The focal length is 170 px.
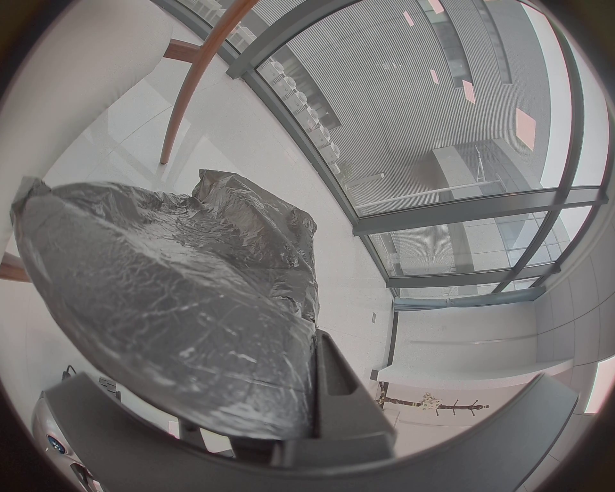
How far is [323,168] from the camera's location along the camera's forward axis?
3.189 ft

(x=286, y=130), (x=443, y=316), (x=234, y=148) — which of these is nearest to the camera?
(x=234, y=148)

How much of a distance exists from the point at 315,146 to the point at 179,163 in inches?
30.44

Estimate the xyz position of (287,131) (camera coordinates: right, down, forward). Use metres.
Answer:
(-0.111, -0.627, 0.788)

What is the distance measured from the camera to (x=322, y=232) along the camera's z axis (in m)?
1.001

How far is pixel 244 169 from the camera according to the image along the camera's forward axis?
0.583 meters

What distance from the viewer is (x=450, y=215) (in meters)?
1.026

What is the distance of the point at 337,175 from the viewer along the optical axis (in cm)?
107.8

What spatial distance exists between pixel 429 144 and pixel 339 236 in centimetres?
86.2

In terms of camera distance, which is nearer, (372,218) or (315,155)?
(315,155)

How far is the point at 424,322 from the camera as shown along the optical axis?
8.455ft

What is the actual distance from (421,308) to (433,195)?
8.038 ft

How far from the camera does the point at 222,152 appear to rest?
50.7cm

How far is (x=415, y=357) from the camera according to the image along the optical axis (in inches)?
93.44

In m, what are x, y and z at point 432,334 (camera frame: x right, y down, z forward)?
(2.312, 1.656, 2.398)

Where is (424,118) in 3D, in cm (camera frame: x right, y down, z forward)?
(65.6, -72.0, 66.2)

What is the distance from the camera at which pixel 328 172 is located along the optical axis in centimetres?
100.9

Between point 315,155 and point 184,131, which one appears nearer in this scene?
point 184,131

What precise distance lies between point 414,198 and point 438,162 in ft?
1.143

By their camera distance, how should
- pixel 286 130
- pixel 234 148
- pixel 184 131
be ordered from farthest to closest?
pixel 286 130
pixel 234 148
pixel 184 131

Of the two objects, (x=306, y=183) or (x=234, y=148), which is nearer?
(x=234, y=148)

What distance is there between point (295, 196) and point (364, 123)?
60.2 centimetres

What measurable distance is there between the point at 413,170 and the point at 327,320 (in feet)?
3.817
